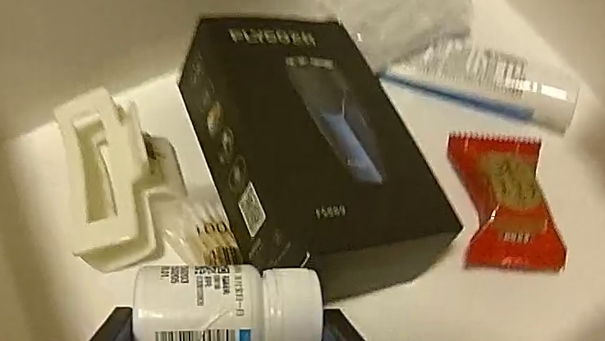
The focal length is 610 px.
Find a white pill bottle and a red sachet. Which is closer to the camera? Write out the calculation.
White pill bottle: at (227, 315), depth: about 14.3 cm
Red sachet: at (511, 199), depth: about 26.0 cm
Compare the depths: 14.3 < 26.0
Closer to the camera: white pill bottle
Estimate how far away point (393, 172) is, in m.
0.25
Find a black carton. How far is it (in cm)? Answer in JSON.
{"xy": [309, 149], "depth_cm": 23.8}
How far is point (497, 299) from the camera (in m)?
0.26
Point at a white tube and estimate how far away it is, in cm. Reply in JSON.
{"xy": [490, 80], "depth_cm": 30.5}
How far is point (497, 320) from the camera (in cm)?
25.7
